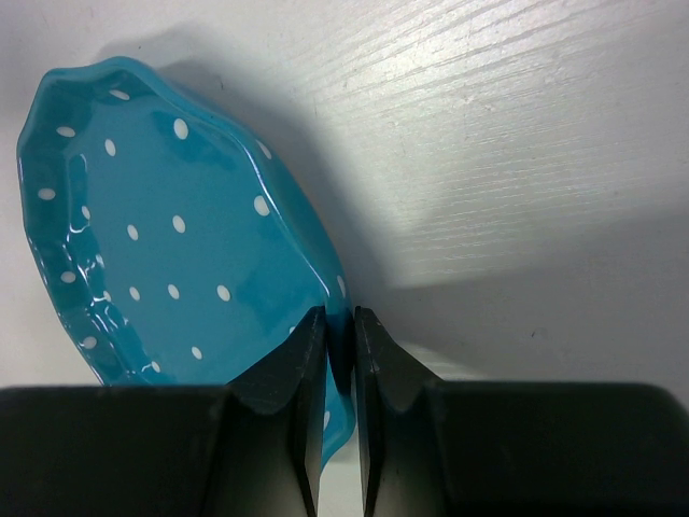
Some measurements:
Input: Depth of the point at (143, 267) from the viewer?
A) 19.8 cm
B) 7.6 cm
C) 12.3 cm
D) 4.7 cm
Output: A)
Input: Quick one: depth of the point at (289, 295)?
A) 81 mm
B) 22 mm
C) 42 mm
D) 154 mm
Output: D)
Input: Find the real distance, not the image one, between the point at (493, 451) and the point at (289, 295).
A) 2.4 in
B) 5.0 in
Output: B)
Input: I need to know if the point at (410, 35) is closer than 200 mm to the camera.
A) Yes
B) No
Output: A)
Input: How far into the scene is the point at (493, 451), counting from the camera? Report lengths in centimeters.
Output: 3.0 cm.
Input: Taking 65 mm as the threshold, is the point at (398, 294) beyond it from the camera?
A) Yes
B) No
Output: A)
